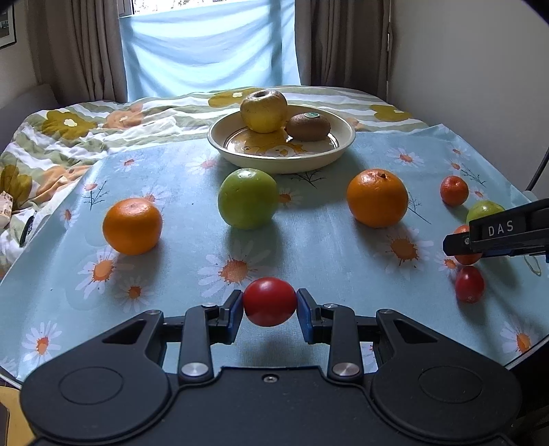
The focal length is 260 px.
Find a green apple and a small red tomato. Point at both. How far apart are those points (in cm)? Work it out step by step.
Green apple: at (248, 199), depth ≈ 20.8 cm
Small red tomato: at (269, 302), depth ≈ 13.6 cm
Gap across the image ≈ 6.9 cm
Depth gap = 20.8 - 13.6 = 7.2 cm
Total distance = √(gap across the image² + depth gap²) = √(6.9² + 7.2²) = 10.0 cm
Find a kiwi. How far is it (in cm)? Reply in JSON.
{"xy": [307, 127], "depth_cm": 32.6}
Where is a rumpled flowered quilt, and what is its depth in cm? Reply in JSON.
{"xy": [69, 136], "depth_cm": 82.2}
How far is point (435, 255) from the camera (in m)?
0.207
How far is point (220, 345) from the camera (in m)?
0.162
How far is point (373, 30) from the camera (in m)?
1.034
